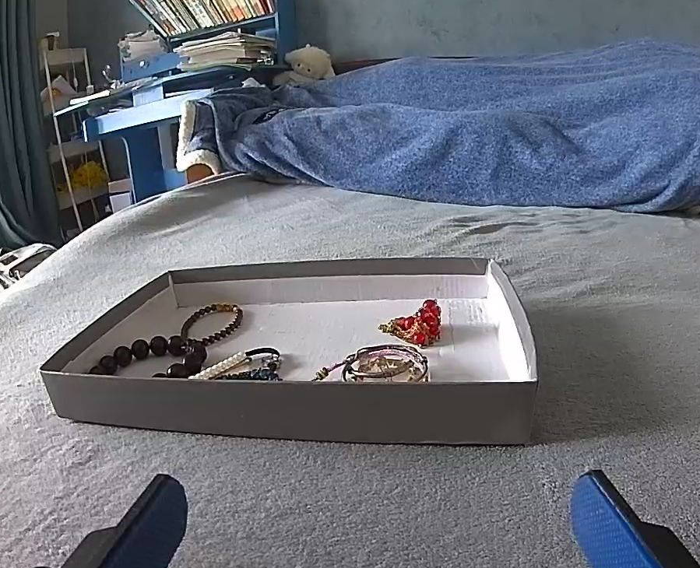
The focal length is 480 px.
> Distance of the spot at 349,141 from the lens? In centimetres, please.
The spot at 349,141 lies at roughly 101.7 cm from the camera.
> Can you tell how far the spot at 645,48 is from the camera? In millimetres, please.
The spot at 645,48 has a depth from the camera of 934 mm.
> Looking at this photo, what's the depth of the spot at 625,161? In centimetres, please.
The depth of the spot at 625,161 is 77.5 cm.
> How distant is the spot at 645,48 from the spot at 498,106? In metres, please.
As the crow flies, the spot at 498,106 to the spot at 645,48 is 0.455 m.
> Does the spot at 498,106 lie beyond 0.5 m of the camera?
Yep
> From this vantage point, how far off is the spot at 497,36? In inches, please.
The spot at 497,36 sits 59.2 in from the camera.
